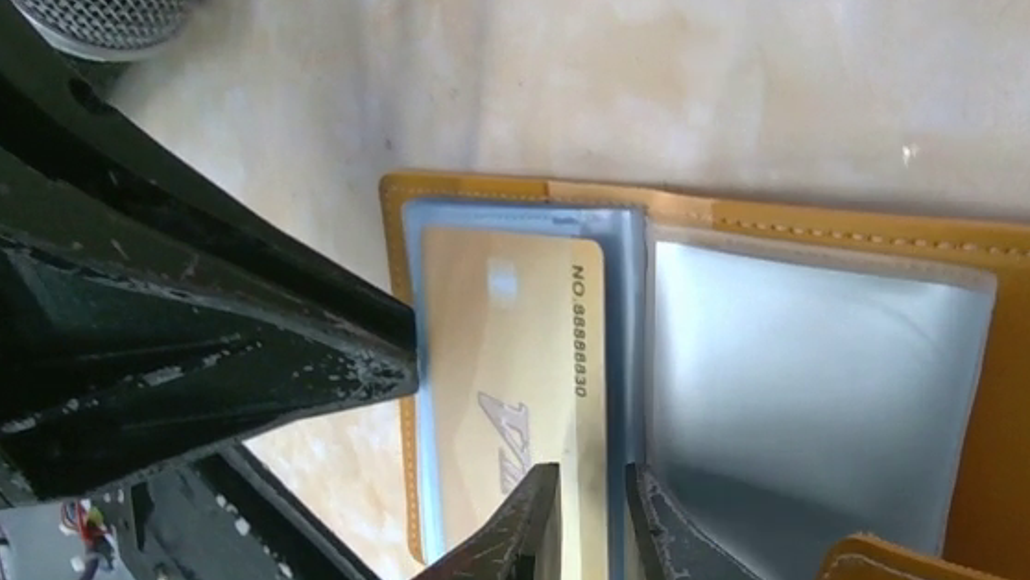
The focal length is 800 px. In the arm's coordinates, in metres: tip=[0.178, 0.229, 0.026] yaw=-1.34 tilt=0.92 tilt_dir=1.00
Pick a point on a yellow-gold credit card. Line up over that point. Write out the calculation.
Yellow-gold credit card: pixel (512, 313)
Going straight down, the gripper lands at: (609, 472)
Error right in the image ≈ -0.025 m
Error up in the image ≈ 0.028 m
Image right, in the arm's axes = (cos(yaw), sin(yaw)) = (cos(-1.34), sin(-1.34)) = (0.229, -0.973)
Image up, in the arm's axes = (-sin(yaw), cos(yaw)) = (0.973, 0.229)
Move = error right · image right + error up · image up = -0.025 · (0.229, -0.973) + 0.028 · (0.973, 0.229) = (0.022, 0.031) m
Target = tip + move = (0.178, 0.229) + (0.022, 0.031) = (0.200, 0.260) m
Distance to move = √(0.022² + 0.031²) = 0.038 m
Lined up already (within 0.02 m)? 0.038 ≥ 0.02, so no
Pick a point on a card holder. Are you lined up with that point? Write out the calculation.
Card holder: pixel (1006, 540)
Going straight down, the gripper lands at: (609, 472)
Error right in the image ≈ 0.068 m
Error up in the image ≈ 0.007 m, ignoring height (the point only appears below the landing spot because of the viewpoint)
Image right, in the arm's axes = (cos(yaw), sin(yaw)) = (cos(-1.34), sin(-1.34)) = (0.229, -0.973)
Image up, in the arm's axes = (-sin(yaw), cos(yaw)) = (0.973, 0.229)
Move = error right · image right + error up · image up = 0.068 · (0.229, -0.973) + 0.007 · (0.973, 0.229) = (0.022, -0.065) m
Target = tip + move = (0.178, 0.229) + (0.022, -0.065) = (0.200, 0.164) m
Distance to move = √(0.022² + (-0.065)²) = 0.069 m
Lined up (within 0.02 m)? 0.069 ≥ 0.02, so no
